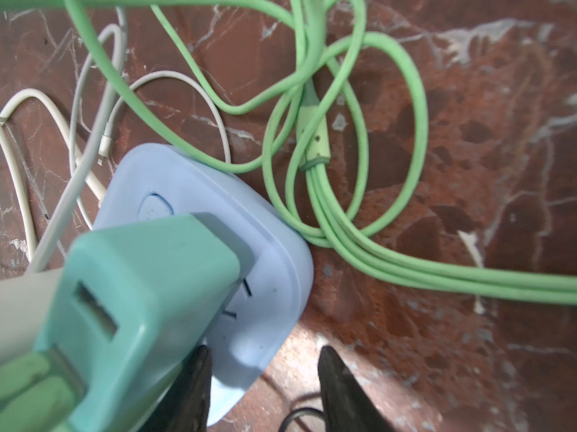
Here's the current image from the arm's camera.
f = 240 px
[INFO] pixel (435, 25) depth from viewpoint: 3.6 in
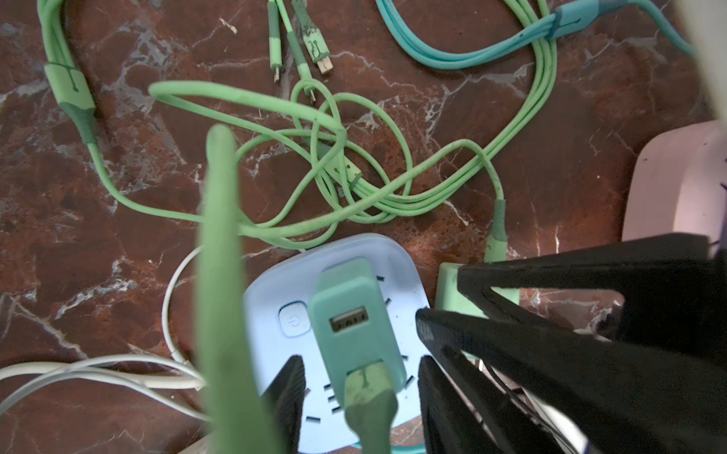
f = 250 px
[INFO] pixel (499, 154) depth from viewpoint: 6.3 in
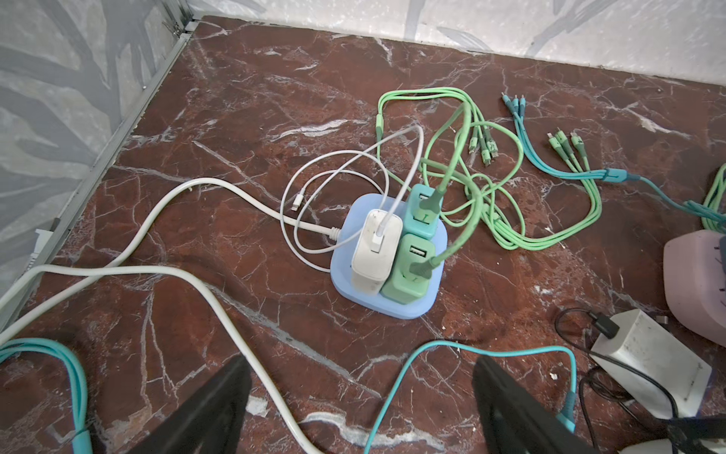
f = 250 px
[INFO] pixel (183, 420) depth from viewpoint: 2.6 in
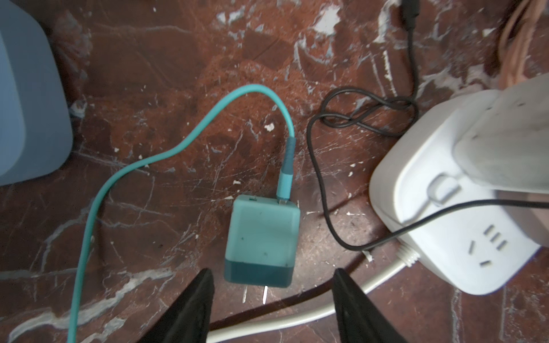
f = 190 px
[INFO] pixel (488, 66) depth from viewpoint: 5.6 in
